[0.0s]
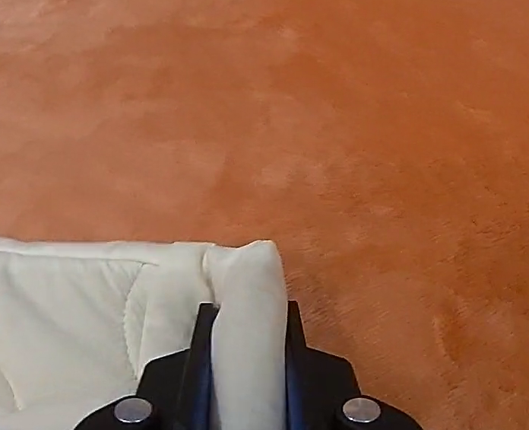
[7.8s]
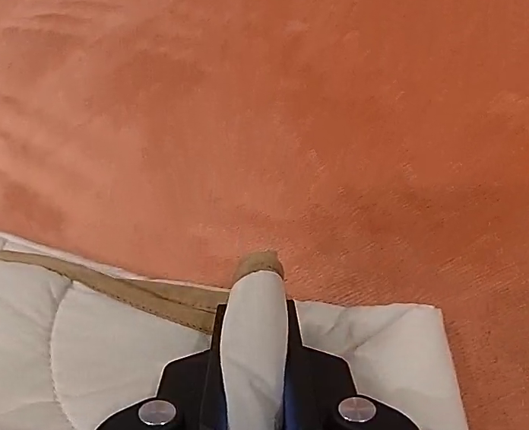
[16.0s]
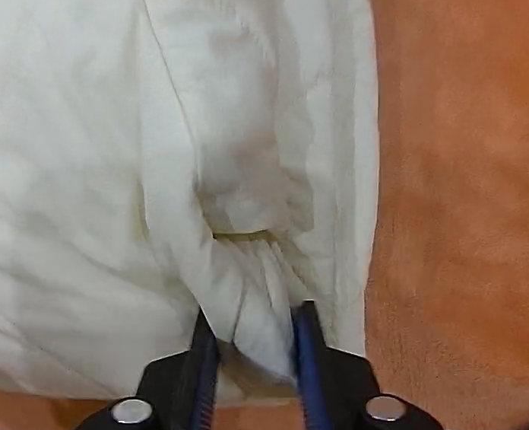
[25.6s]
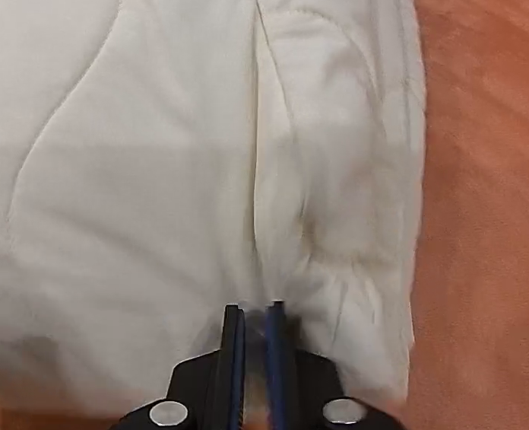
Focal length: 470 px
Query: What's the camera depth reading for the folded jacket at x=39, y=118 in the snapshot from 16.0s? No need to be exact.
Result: around 125 mm
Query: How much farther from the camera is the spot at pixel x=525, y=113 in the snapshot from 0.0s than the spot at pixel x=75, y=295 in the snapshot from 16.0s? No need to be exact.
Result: 22 mm
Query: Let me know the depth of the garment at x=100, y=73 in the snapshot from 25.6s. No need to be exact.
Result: around 113 mm
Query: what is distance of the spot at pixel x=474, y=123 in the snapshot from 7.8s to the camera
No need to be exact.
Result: around 167 mm
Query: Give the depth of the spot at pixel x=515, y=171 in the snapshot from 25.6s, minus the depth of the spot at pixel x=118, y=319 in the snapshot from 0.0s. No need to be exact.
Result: 50 mm
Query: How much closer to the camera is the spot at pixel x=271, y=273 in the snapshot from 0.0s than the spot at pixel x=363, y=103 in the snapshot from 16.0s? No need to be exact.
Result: 48 mm
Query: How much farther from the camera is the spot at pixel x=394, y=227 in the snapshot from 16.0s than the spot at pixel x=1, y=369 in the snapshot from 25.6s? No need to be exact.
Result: 61 mm
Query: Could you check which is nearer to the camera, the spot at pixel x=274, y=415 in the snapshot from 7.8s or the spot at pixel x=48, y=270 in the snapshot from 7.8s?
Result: the spot at pixel x=274, y=415 in the snapshot from 7.8s
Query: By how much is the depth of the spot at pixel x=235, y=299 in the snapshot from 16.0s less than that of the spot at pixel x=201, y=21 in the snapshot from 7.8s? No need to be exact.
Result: 124 mm
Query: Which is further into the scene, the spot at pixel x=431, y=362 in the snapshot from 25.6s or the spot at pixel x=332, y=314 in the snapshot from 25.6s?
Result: the spot at pixel x=431, y=362 in the snapshot from 25.6s
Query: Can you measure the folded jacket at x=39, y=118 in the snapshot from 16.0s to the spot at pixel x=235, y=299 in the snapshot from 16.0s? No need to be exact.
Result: around 77 mm
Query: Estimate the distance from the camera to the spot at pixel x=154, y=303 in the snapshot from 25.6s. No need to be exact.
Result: around 115 mm
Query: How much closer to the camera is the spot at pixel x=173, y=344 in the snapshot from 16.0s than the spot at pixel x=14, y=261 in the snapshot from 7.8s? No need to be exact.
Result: 36 mm
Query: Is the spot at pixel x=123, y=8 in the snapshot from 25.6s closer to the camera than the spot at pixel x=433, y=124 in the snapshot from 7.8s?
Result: yes
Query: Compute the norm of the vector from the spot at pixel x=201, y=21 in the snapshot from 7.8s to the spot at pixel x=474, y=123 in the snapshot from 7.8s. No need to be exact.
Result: around 151 mm
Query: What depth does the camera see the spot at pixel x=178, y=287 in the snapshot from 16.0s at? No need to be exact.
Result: around 122 mm
